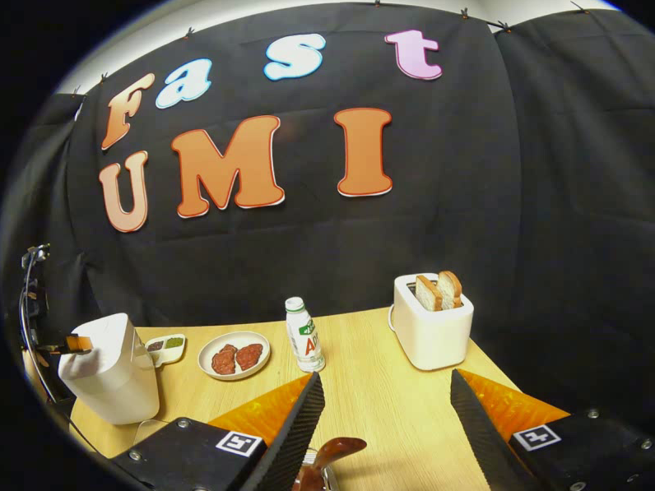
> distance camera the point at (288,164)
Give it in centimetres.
72.0
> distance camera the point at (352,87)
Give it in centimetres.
65.2
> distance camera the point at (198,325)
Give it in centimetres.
87.0
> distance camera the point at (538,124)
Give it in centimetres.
53.5
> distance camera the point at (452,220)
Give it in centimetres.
74.2
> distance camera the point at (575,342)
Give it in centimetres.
45.7
